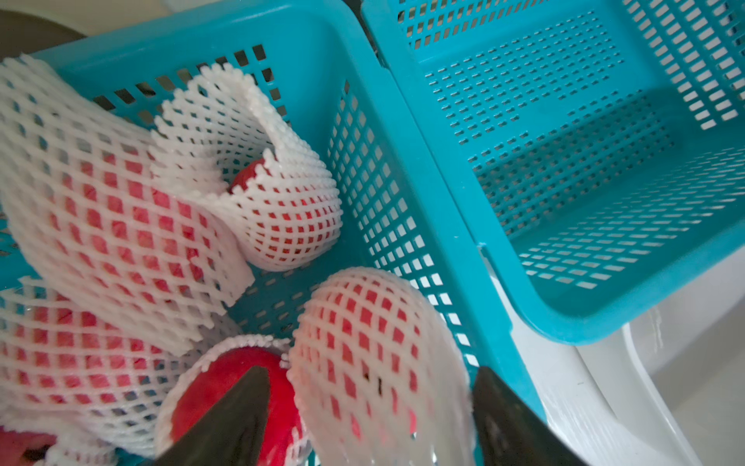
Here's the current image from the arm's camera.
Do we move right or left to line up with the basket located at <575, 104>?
To grasp the basket located at <575, 104>, the jaws have to slide right.

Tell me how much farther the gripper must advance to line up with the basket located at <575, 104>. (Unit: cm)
Along where the gripper points, the separation between its tips and the basket located at <575, 104> is 23.8 centimeters.

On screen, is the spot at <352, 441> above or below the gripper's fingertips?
The spot at <352, 441> appears below the gripper's fingertips in the photo.

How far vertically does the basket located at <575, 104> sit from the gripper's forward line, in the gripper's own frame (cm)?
In the gripper frame, the vertical correction needed to align with the basket located at <575, 104> is 7.7 centimeters up.

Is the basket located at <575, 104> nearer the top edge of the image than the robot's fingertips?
Yes.

